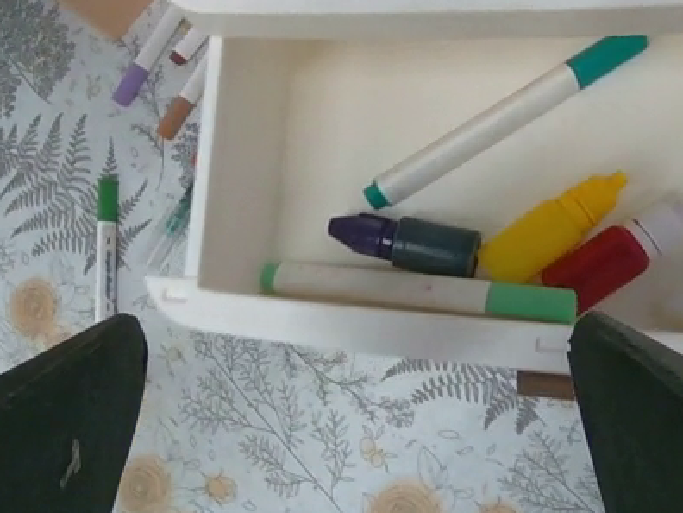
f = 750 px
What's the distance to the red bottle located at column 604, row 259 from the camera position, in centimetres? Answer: I'd say 26.3 cm.
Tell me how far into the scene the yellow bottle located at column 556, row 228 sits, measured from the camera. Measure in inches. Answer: Roughly 10.6 in from the viewpoint.
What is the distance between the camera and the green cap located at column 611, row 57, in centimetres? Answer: The green cap located at column 611, row 57 sits about 27.7 cm away.
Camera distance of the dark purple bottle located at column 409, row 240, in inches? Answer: Close to 11.1 in.
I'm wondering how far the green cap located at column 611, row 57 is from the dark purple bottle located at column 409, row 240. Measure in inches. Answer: 4.0 in or so.
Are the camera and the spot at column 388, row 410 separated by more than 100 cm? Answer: no
